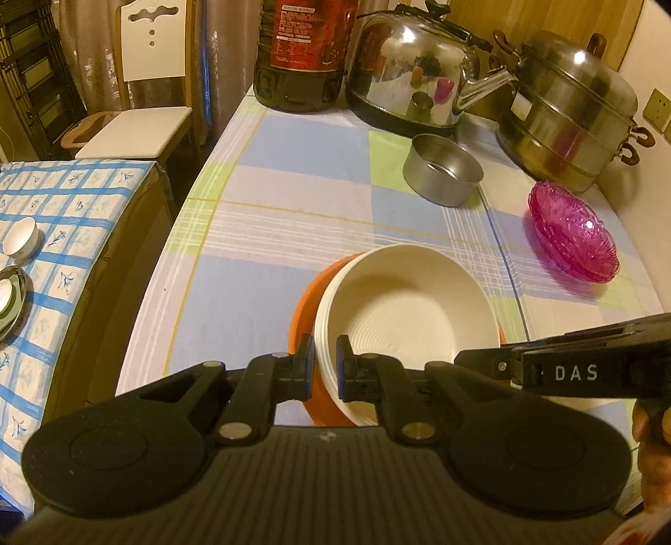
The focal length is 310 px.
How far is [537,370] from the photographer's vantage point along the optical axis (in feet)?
0.34

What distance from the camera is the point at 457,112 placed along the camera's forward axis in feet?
1.53

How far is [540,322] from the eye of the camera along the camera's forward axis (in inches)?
11.97

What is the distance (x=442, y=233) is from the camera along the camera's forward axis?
1.209 ft

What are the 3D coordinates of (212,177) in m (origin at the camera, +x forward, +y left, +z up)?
(0.358, 0.143, 0.108)

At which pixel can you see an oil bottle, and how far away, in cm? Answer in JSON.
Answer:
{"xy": [306, 50], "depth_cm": 39.1}

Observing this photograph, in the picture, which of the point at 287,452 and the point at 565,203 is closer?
the point at 287,452

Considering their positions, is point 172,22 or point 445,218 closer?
point 445,218

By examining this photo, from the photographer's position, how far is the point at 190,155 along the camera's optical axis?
4.826ft

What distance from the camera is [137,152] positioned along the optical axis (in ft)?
2.93

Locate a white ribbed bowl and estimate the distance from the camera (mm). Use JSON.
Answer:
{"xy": [403, 302], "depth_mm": 209}

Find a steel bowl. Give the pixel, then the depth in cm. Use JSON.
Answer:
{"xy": [443, 176], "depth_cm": 36.7}

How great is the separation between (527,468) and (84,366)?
0.79 m

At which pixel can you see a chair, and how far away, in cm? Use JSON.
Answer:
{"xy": [142, 128], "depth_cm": 99.3}

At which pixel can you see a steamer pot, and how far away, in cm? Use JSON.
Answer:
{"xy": [575, 109], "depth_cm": 35.5}

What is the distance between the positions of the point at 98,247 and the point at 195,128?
34.60 inches

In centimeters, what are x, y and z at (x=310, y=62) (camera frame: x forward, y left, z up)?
(40.9, 2.8, 31.2)

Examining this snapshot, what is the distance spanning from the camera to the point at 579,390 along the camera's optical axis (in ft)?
0.27

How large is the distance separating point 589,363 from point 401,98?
1.568 feet

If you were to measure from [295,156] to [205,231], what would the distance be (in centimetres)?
17.4

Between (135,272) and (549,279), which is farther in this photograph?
(135,272)

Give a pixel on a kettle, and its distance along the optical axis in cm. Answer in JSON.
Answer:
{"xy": [411, 76], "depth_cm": 41.9}

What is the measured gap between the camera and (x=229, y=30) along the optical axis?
3.641 feet
